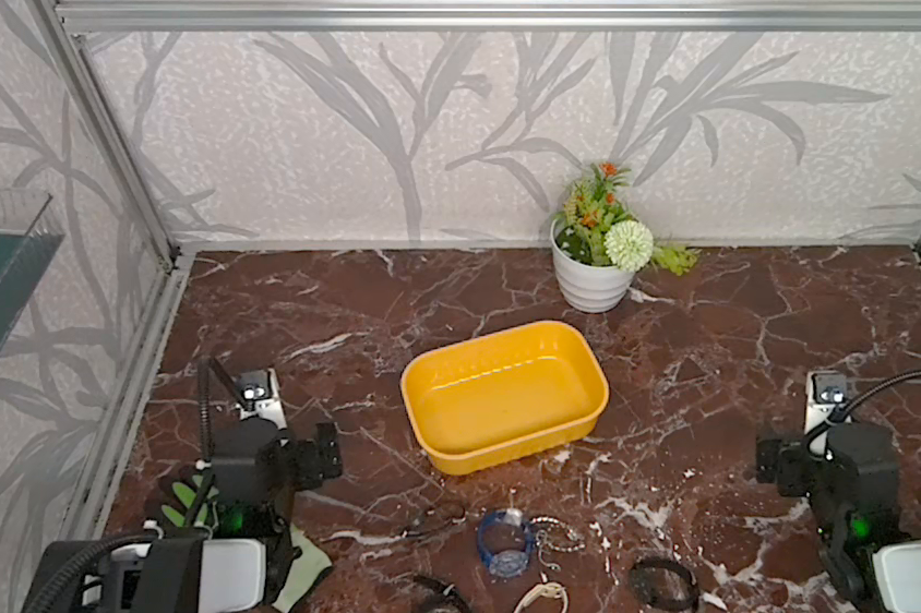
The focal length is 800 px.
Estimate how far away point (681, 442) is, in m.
1.02
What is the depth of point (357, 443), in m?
1.02
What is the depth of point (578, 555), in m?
0.92
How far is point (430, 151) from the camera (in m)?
1.14
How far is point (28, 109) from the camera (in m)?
0.94
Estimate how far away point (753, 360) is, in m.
1.10
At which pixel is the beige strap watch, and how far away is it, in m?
(543, 603), 0.883 m
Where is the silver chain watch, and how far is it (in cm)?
(560, 537), 92.8 cm
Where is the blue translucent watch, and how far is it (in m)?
(503, 564), 0.890 m
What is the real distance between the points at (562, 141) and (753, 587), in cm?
62.9
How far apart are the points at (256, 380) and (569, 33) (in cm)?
56.8
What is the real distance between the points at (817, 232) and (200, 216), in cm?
96.1
